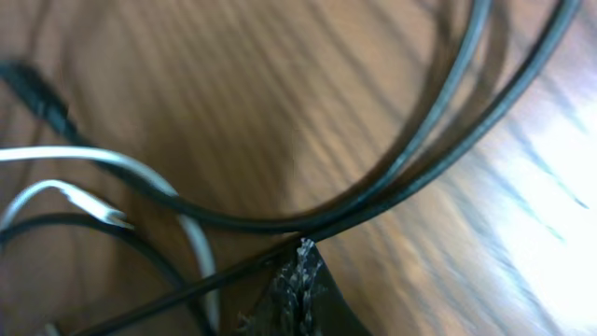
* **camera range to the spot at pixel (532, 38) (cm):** 8.5
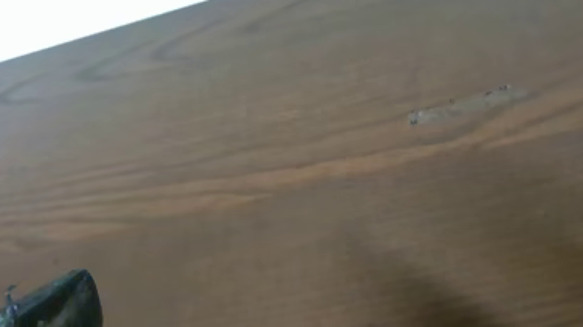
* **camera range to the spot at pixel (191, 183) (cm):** 38.3
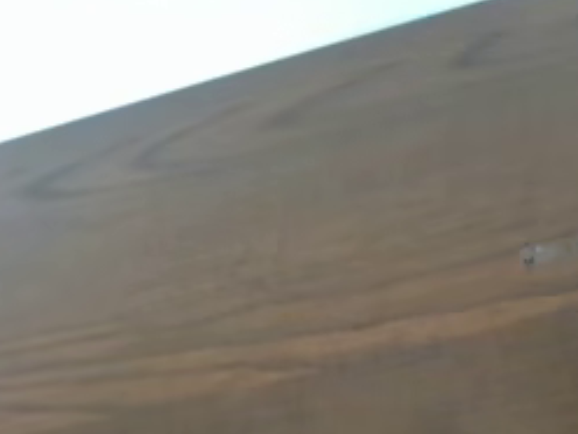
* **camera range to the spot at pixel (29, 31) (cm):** 62.9
